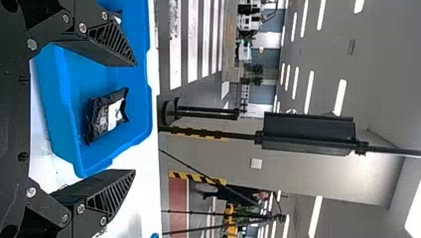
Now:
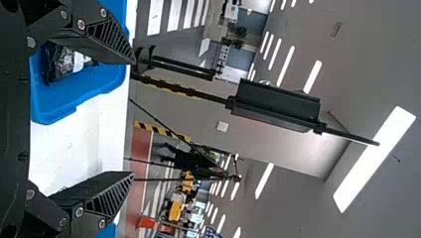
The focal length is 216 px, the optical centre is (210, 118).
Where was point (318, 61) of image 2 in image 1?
[342, 80]
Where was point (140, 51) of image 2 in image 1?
[166, 104]
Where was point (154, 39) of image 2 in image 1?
[177, 91]
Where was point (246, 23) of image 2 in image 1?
[261, 60]
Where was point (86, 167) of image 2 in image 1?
[127, 220]
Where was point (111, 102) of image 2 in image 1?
[143, 153]
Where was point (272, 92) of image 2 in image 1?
[300, 119]
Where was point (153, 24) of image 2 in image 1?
[174, 79]
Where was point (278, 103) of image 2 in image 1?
[308, 129]
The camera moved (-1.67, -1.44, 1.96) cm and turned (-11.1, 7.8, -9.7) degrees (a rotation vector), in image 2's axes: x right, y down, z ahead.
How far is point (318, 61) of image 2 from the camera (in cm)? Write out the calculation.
Match in image 1: (342, 80)
Lens distortion: small
Corrected for the turn = (342, 80) rotated by (11.1, -7.8, 9.7) degrees = (317, 60)
Shift in x = 317 - 318 = -1 px, too small to triangulate
Depth by eye ~ 414.7 cm
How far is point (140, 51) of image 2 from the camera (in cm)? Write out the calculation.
Match in image 1: (166, 104)
Lens distortion: small
Corrected for the turn = (166, 104) rotated by (11.1, -7.8, 9.7) degrees = (139, 49)
Shift in y = 49 - 51 = -2 px, too small to triangulate
Depth by eye ~ 247.8 cm
